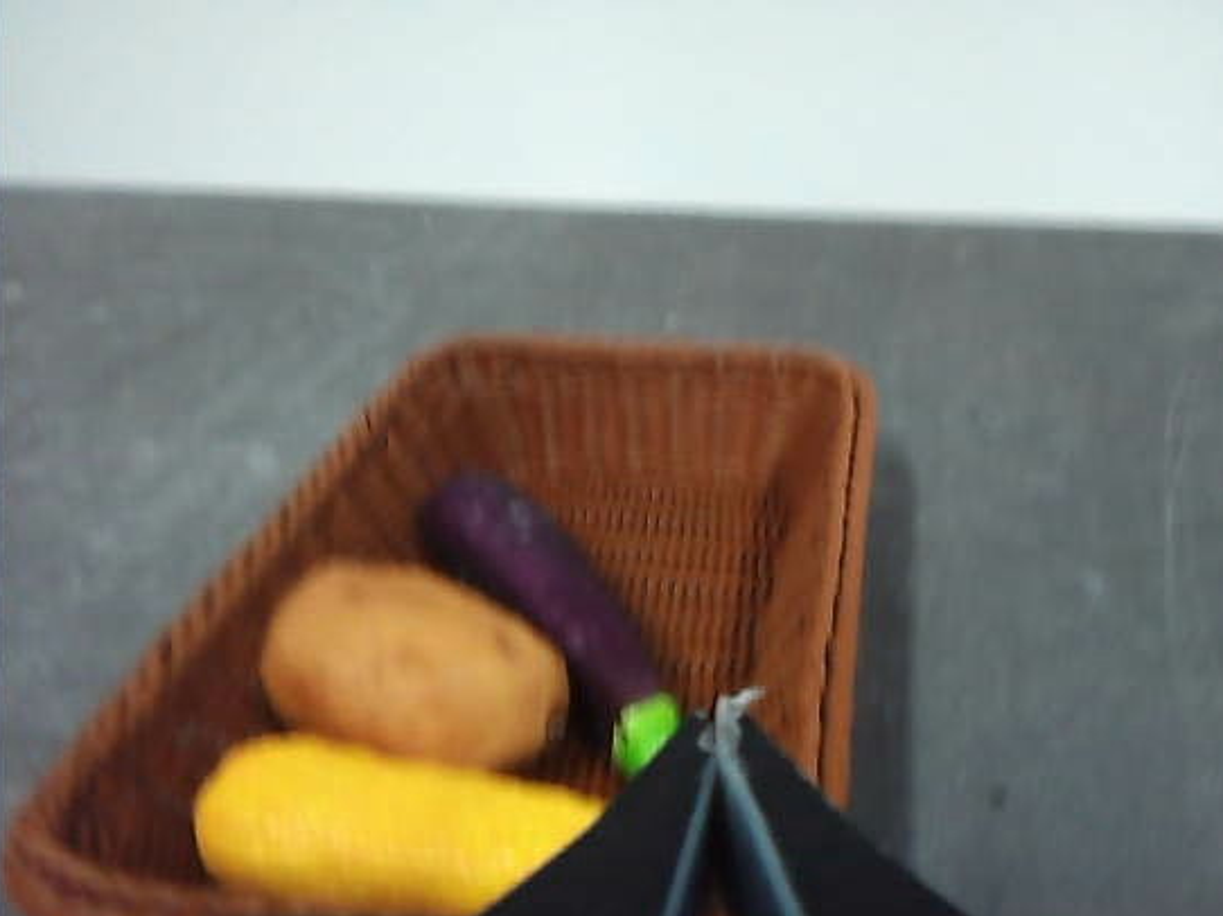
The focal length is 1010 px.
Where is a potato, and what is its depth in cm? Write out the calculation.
Location: (411, 662)
Endpoints: (270, 625), (567, 701)
Size in the image = √((567 − 270)² + (701 − 625)²) = 307 px
True size ≈ 8.7 cm
Distance = focal length × true size / size in the image = 1010 × 8.7 / 307 = 28.6 cm
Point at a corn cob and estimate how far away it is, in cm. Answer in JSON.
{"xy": [373, 824], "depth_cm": 25.0}
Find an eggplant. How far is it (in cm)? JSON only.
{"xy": [547, 594], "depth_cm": 32.1}
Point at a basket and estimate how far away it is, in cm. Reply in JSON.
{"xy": [759, 450], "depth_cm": 43.4}
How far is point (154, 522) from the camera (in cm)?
43.4
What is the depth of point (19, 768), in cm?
32.9
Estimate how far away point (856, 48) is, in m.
0.644
